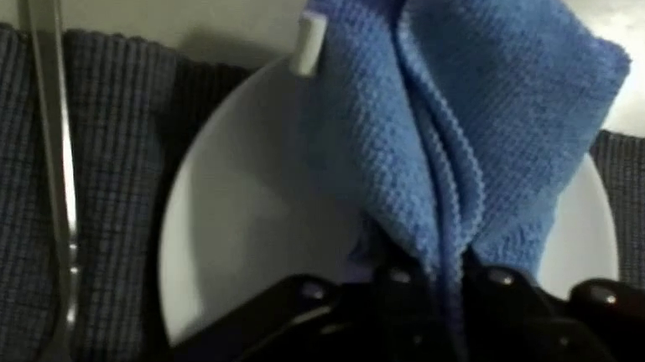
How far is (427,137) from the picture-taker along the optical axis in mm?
139

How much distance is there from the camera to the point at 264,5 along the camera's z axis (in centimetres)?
19.5

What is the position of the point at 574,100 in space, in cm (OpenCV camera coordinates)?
(6.0, -1.9, 14.9)

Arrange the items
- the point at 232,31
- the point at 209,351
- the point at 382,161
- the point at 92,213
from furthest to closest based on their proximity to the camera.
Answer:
the point at 232,31
the point at 92,213
the point at 382,161
the point at 209,351

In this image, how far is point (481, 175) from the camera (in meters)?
0.15

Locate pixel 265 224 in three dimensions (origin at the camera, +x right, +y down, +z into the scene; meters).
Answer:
(-0.016, 0.012, 0.174)

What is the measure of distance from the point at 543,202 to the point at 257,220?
0.08m

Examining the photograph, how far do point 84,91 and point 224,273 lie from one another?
0.07 meters

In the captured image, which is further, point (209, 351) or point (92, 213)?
point (92, 213)

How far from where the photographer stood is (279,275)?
17.4 centimetres

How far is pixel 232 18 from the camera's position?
0.19 meters

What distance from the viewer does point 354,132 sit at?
135 millimetres

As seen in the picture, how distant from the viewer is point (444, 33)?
0.14m

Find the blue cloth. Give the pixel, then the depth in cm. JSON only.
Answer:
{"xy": [510, 89], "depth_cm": 14.5}

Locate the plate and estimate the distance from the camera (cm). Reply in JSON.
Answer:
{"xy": [233, 230], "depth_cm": 17.1}

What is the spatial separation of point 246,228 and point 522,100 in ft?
0.26

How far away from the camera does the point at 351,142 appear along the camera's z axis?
5.36 inches

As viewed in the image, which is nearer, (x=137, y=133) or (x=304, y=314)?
(x=304, y=314)

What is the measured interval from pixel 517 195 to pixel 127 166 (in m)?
0.10
